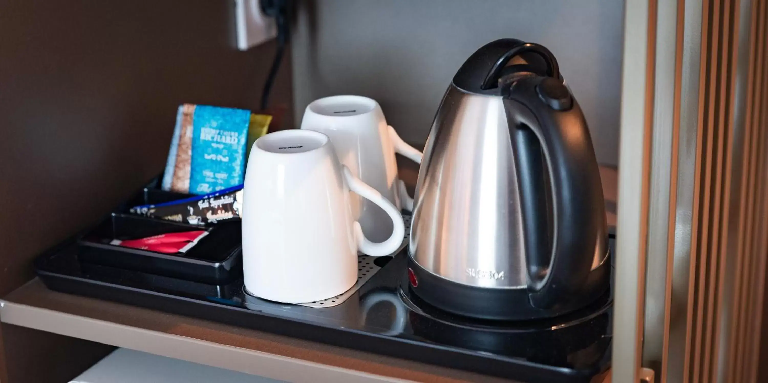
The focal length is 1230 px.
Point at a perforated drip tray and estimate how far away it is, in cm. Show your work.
Pixel: (362, 274)
Endpoints: (255, 305), (407, 244)
Apparent size = √((407 - 255)² + (305 - 244)²) = 164 px
Physical size ≈ 12.7 cm
Depth = focal length × physical size / apparent size = 1230 × 12.7 / 164 = 95.2 cm
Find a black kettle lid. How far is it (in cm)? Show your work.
Pixel: (499, 66)
Endpoints: (453, 77), (551, 53)
Apparent size = √((551 - 453)² + (77 - 53)²) = 101 px
Physical size ≈ 6.9 cm
Depth = focal length × physical size / apparent size = 1230 × 6.9 / 101 = 84.0 cm
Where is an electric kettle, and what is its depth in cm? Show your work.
Pixel: (509, 193)
Endpoints: (509, 38), (509, 318)
Apparent size = 318 - 38 = 280 px
Physical size ≈ 19.0 cm
Depth = focal length × physical size / apparent size = 1230 × 19.0 / 280 = 83.5 cm
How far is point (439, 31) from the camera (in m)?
1.20
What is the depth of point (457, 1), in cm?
117.7
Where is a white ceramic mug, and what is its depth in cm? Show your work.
Pixel: (305, 219)
Endpoints: (291, 130), (317, 299)
Apparent size = √((317 - 291)² + (299 - 130)²) = 171 px
Physical size ≈ 12.3 cm
Depth = focal length × physical size / apparent size = 1230 × 12.3 / 171 = 88.5 cm
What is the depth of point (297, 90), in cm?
129.6
